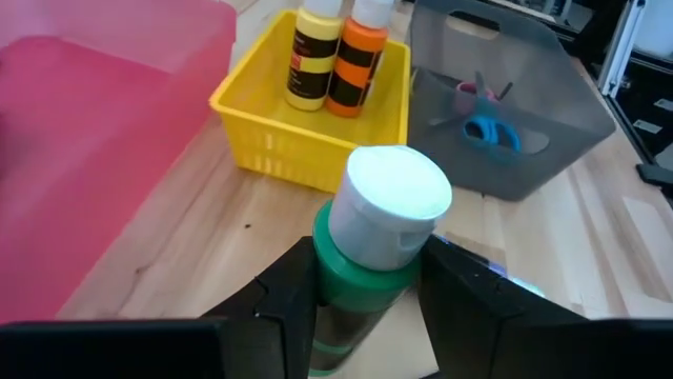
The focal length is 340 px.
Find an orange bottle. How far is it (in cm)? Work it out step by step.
Position in the image: (365, 25)
Edges: (337, 51), (378, 61)
Size in the image = sqrt((378 - 337)**2 + (61 - 51)**2) = 42 px
Actual size ~ 3.2 cm
Distance from the camera = focal length * actual size / size in the image = 340 * 3.2 / 42 = 25.9 cm
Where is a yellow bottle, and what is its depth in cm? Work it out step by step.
Position in the image: (319, 21)
Edges: (293, 50), (334, 57)
Size in the image = sqrt((334 - 293)**2 + (57 - 50)**2) = 42 px
Actual size ~ 3.2 cm
Distance from the camera = focal length * actual size / size in the image = 340 * 3.2 / 42 = 25.9 cm
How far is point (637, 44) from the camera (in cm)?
55.6
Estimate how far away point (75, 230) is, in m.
0.147
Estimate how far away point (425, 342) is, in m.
0.185
